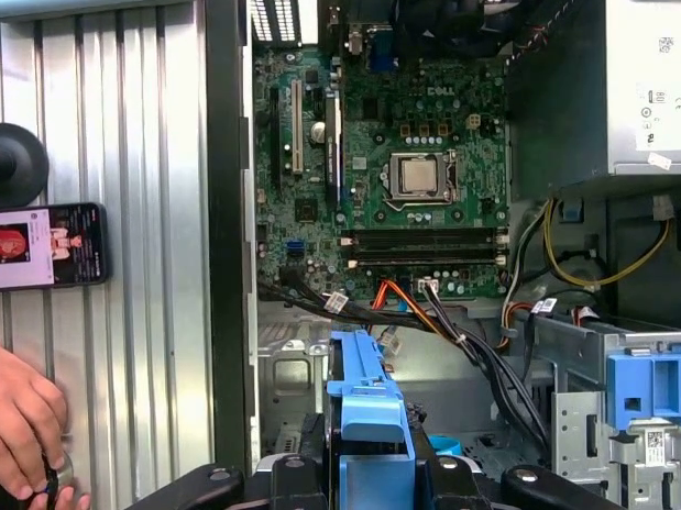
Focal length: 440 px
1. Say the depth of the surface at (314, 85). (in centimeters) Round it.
I'd estimate 42cm.
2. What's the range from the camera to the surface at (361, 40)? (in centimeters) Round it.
The depth is 40cm.
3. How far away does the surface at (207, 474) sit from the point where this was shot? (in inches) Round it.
Approximately 4in.
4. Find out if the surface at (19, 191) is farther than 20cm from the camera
yes
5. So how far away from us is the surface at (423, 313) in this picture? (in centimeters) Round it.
37cm or so.
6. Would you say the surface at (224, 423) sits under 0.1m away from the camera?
no
